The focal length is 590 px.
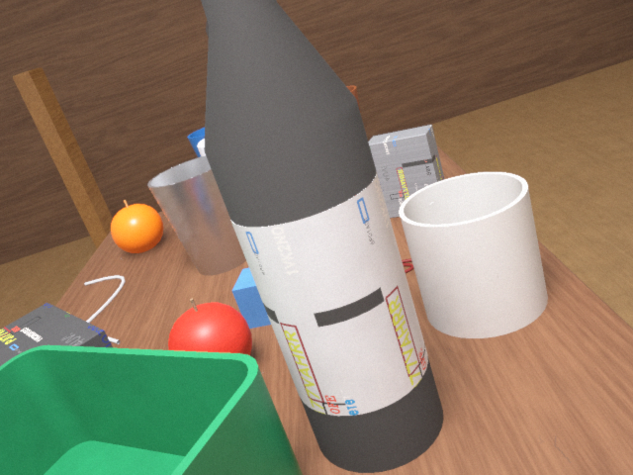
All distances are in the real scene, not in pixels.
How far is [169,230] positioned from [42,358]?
445 mm

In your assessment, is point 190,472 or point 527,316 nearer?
point 190,472

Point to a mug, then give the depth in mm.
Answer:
(476, 255), 368 mm

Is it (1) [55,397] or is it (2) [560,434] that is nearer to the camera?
(2) [560,434]

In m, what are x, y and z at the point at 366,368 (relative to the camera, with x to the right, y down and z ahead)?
(0.024, 0.064, 0.290)

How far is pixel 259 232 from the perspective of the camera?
26.7 centimetres

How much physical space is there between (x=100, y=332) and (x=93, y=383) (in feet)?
0.194

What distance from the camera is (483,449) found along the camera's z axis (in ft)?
1.013

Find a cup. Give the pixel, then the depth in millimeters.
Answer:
(199, 216), 590 millimeters

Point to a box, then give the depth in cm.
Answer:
(406, 163), 58.7 cm

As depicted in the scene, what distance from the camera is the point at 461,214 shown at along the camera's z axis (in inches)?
17.45

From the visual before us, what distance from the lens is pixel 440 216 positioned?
1.449 ft

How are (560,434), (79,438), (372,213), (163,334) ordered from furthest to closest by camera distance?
(163,334) → (79,438) → (560,434) → (372,213)

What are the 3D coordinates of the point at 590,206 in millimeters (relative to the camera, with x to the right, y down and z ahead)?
(893, -102, 1951)

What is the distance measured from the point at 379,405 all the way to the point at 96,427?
215 mm

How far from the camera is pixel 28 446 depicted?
1.265 ft

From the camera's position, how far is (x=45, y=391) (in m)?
0.395

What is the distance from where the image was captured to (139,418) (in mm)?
369

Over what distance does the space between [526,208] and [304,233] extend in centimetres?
17.8

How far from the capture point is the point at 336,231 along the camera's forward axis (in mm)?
263
